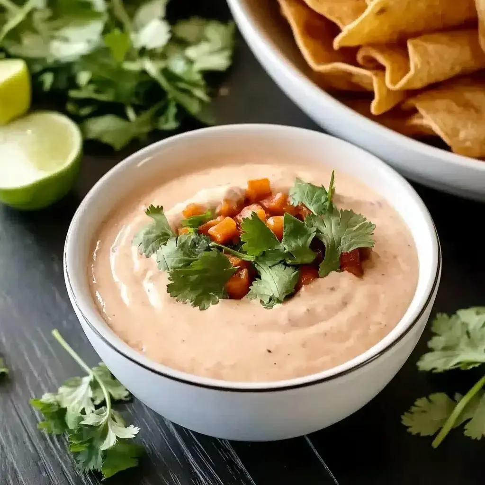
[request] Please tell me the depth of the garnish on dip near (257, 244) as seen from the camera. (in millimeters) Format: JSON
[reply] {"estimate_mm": 368}
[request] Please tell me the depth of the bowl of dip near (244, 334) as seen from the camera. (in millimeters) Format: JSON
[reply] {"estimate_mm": 346}
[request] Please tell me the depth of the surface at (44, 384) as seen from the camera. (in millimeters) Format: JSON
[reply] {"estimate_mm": 405}
